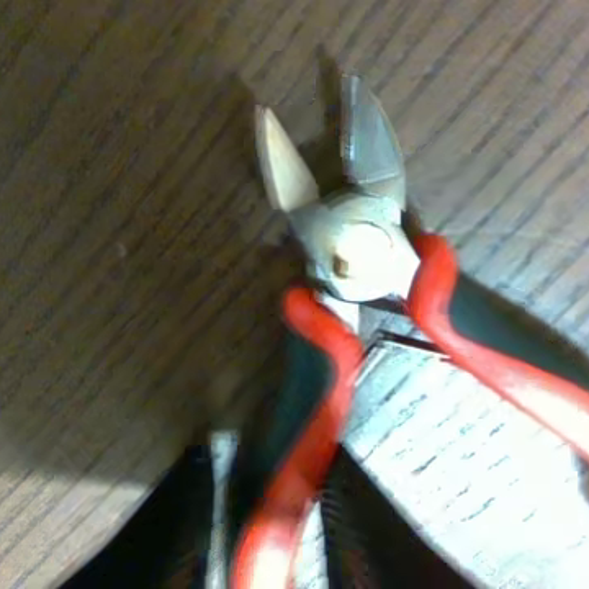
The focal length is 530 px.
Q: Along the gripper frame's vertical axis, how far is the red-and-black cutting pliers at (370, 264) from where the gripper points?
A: Up by 1.7 inches
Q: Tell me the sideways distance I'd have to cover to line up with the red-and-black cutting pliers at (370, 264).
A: Right by 0.6 inches
